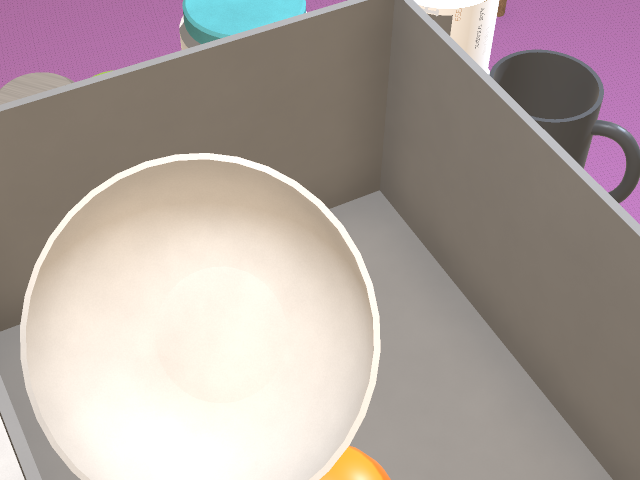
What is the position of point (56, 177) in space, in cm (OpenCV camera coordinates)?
(-15.0, -3.6, 60.0)

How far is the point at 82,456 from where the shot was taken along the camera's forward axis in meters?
0.50

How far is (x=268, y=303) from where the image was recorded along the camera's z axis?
0.52m

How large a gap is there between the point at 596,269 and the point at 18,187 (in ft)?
1.05

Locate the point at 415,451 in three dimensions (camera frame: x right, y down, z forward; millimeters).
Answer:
(55, 122, 608)

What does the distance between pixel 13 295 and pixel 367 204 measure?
24.9 cm

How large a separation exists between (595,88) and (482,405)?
0.719ft

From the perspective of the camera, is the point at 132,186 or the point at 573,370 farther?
the point at 573,370

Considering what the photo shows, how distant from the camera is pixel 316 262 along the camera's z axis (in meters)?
0.51

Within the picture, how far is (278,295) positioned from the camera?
1.714ft

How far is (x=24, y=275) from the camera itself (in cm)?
64.0

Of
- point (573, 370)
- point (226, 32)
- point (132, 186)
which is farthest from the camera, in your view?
point (226, 32)

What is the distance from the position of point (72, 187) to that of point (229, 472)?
0.20m

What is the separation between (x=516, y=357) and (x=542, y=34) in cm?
161.4

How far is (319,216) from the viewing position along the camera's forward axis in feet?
1.60

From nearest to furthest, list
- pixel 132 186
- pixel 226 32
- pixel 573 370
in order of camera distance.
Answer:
pixel 132 186 < pixel 573 370 < pixel 226 32

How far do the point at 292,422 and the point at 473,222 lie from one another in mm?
196

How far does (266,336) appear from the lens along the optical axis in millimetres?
522

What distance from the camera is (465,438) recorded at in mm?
614

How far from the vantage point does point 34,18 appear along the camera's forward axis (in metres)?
2.16

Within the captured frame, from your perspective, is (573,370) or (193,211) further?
(573,370)

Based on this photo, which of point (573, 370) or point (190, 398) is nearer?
point (190, 398)

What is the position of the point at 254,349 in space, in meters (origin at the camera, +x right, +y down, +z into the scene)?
(-0.033, 0.054, 0.523)
